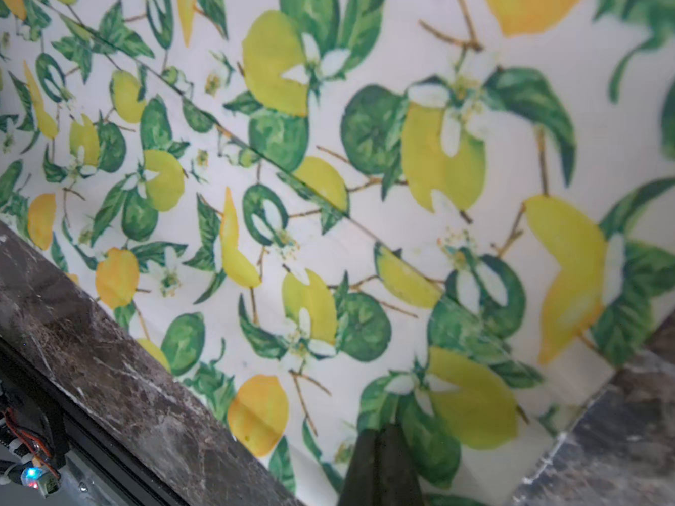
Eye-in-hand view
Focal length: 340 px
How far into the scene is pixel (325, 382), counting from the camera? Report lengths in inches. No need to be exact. 5 in
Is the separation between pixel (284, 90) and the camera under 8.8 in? Yes
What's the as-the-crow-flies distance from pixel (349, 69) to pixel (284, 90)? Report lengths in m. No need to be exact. 0.02 m
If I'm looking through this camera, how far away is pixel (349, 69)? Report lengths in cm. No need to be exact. 9 cm
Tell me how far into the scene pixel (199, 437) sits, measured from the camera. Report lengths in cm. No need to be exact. 21 cm
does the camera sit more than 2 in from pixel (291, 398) Yes
